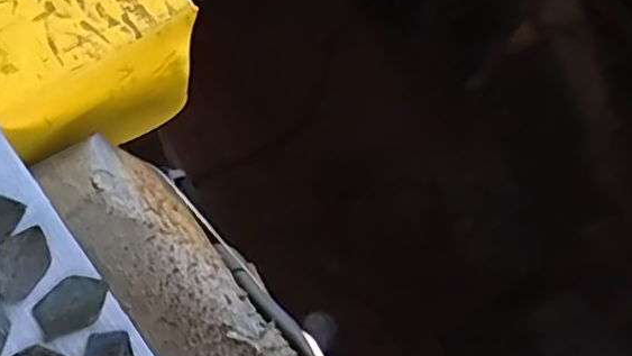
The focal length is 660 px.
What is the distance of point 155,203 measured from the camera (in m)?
0.523

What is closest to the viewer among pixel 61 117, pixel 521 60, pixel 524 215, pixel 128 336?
pixel 128 336

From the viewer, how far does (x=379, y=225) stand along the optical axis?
1.768 meters

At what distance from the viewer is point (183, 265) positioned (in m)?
0.492

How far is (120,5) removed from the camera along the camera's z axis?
21.62 inches

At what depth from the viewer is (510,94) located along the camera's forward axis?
1564 millimetres

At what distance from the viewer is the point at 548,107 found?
1.528 m

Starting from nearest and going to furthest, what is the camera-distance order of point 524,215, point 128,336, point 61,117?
point 128,336 → point 61,117 → point 524,215

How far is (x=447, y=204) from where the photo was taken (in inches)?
66.59

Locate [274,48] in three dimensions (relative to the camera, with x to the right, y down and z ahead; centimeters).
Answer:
(-12.0, -36.3, 185.9)

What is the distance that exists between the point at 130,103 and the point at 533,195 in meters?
1.225

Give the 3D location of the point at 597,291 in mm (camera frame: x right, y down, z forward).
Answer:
(589, 240, 1529)

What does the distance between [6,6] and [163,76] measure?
149 mm

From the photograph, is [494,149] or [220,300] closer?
[220,300]

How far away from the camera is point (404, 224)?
5.716ft

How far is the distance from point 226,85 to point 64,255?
1.548 m

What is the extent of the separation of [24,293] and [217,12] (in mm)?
1521

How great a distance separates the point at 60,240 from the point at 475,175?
132.6 cm

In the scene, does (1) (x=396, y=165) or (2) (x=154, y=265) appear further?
(1) (x=396, y=165)

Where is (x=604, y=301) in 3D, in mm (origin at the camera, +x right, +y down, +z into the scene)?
(599, 260, 1521)

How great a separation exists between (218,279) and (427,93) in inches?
49.51

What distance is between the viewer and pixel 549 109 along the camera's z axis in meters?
1.533
